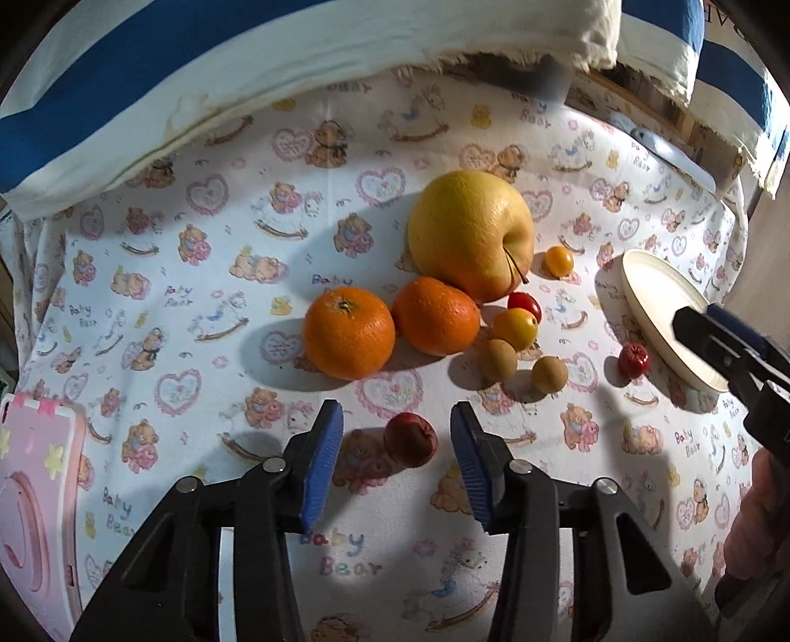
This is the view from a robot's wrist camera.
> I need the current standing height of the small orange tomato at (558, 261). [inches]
The small orange tomato at (558, 261) stands 1.0 in high.
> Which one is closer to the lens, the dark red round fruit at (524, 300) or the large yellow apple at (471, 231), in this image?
Out of the dark red round fruit at (524, 300) and the large yellow apple at (471, 231), closest to the camera is the large yellow apple.
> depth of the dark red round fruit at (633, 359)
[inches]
Relative to the camera, the dark red round fruit at (633, 359) sits at a depth of 6.6 in.
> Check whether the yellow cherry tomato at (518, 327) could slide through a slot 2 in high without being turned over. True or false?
True.
